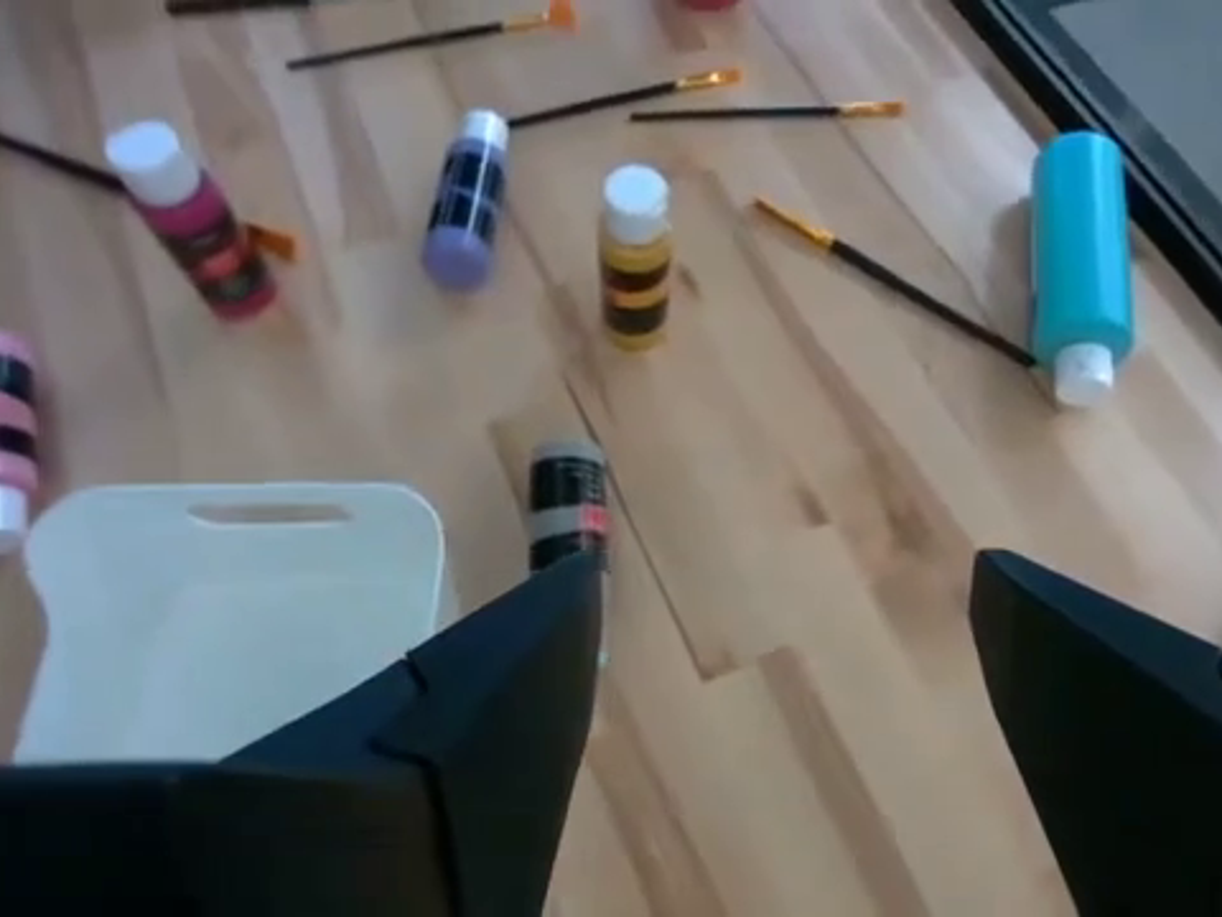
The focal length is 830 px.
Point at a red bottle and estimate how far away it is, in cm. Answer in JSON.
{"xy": [182, 205], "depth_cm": 34.7}
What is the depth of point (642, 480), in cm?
39.6
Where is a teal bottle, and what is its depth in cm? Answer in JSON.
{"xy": [1080, 215], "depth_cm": 44.2}
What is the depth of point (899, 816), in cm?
34.1
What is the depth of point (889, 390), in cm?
43.3
